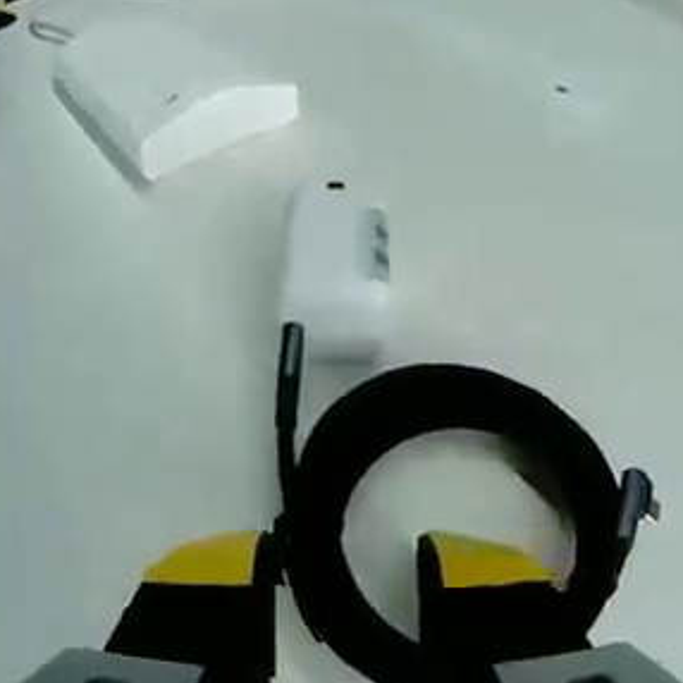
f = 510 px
quick depth q: does the white charger need to go farther from the cam or closer to the cam to get to the white power strip?
=> Farther.
Compared with the white power strip, is the white charger further right or left in the photo?
=> Right.
In this photo, would you say the white charger is down or up from the white power strip?
=> Down.
Suppose the fingers open to 1 cm. Is the white charger too wide to slip between them? Write 1 for yes and 0 for no.
=> 1
